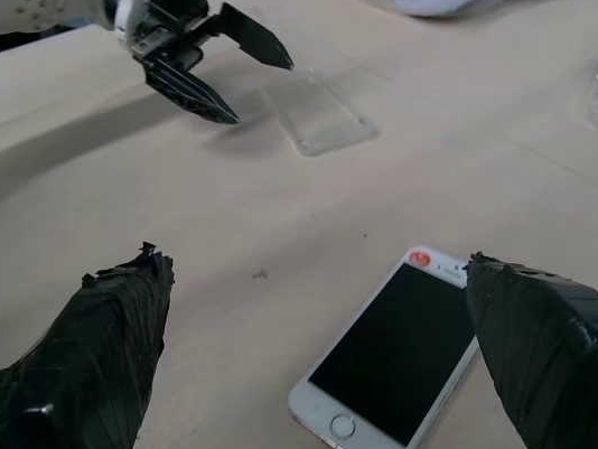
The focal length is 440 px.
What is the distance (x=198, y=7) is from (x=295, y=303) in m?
0.222

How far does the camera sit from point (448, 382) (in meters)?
0.187

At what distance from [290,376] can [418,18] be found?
41.9cm

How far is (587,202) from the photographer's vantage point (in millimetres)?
257

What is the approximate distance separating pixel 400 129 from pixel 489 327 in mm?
256

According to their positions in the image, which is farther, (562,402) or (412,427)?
(412,427)

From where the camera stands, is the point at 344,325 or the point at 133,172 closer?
the point at 344,325

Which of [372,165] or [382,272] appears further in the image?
[372,165]

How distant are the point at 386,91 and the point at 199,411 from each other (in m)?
0.288

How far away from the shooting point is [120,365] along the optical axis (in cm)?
6.8

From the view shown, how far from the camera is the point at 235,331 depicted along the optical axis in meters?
0.222

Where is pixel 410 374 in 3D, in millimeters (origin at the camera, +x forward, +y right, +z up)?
(191, 48, -65)

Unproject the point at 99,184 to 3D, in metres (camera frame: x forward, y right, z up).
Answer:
(0.323, -0.150, 0.030)

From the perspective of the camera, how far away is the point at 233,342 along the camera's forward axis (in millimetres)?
218

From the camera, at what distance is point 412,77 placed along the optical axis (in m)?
0.384

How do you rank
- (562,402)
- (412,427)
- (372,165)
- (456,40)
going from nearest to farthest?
(562,402) < (412,427) < (372,165) < (456,40)

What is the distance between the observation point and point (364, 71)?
0.402m

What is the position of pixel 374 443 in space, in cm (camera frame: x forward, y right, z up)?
(17.3, 3.0, -8.7)

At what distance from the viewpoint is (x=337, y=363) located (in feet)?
0.654

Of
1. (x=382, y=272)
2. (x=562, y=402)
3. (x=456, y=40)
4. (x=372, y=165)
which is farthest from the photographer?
(x=456, y=40)

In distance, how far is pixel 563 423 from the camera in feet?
0.227

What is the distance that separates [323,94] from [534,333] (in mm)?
325

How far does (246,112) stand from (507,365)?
316 mm
